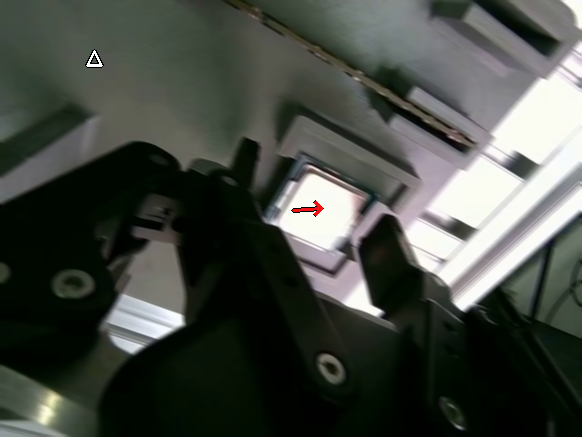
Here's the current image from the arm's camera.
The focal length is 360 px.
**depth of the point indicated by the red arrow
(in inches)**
6 inches.

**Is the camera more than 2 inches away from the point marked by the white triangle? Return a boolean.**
True

